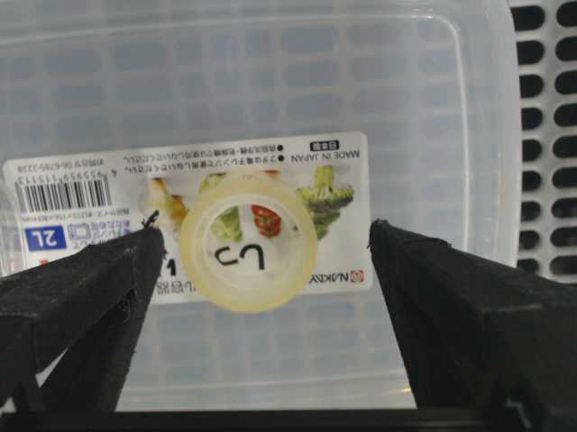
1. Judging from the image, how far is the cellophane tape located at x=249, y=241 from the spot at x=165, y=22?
Around 2.8 inches.
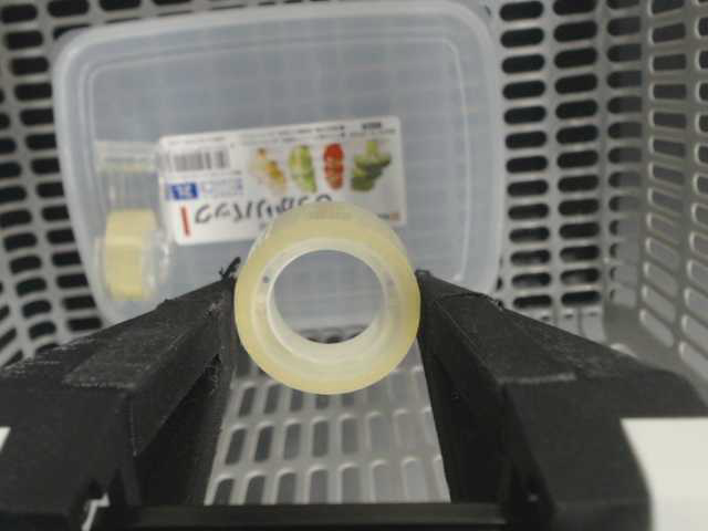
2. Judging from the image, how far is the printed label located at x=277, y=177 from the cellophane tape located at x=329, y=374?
Around 7.5 inches.
